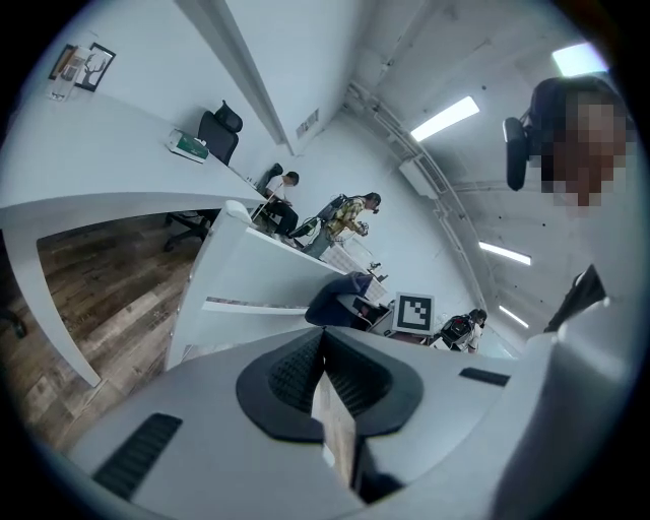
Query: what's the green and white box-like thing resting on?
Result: it's on the white desk at the left.
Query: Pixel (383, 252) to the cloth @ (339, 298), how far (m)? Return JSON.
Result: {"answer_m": 3.44}
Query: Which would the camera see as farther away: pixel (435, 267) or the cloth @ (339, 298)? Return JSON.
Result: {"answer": "pixel (435, 267)"}
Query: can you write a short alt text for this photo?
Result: a tilted fisheye view from a gripper of a white-walled workspace with desks, office chairs and several people.
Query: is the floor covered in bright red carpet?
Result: no, the floor isn't red carpet, it has brown wood-look planks.
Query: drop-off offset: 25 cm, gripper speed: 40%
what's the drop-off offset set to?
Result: the drop-off offset is 25 cm.
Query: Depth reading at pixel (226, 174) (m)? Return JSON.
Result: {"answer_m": 0.61}
